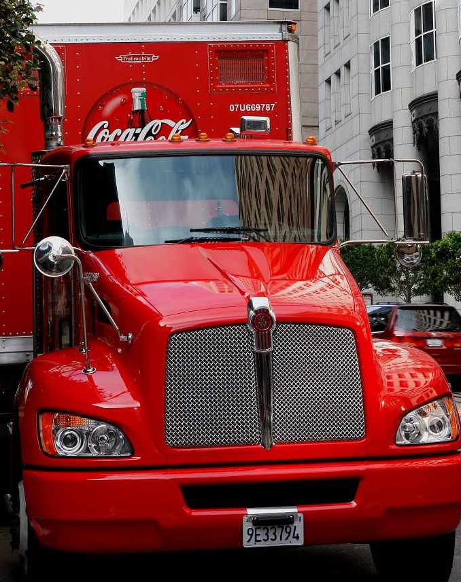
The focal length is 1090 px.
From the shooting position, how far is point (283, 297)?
5.67 metres

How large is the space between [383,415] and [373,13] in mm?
48315

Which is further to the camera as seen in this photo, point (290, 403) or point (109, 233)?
point (109, 233)

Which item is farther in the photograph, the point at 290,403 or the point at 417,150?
the point at 417,150

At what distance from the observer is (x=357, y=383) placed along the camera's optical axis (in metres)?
5.56

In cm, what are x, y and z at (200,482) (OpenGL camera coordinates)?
(-15, -92, -525)

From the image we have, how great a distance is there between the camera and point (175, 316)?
553cm

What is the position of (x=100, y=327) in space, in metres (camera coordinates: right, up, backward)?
(-0.75, -0.21, -6.30)

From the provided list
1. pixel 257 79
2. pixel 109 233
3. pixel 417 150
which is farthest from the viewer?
pixel 417 150

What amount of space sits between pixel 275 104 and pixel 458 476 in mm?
4212

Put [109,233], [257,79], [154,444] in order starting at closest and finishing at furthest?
[154,444], [109,233], [257,79]

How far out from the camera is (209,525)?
5242 mm

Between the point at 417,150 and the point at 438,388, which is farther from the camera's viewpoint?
the point at 417,150

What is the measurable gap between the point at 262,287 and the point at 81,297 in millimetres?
1000

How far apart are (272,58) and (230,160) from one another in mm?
2472

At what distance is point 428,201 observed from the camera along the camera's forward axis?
23.6 ft

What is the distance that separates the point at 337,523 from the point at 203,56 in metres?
4.75

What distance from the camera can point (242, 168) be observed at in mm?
6866

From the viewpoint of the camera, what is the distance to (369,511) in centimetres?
539

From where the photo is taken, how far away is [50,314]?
24.8 feet

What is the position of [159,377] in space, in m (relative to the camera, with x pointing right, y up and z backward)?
(-0.35, -0.43, -5.40)

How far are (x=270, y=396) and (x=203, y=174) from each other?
1892 millimetres

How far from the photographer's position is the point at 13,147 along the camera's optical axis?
28.5 feet
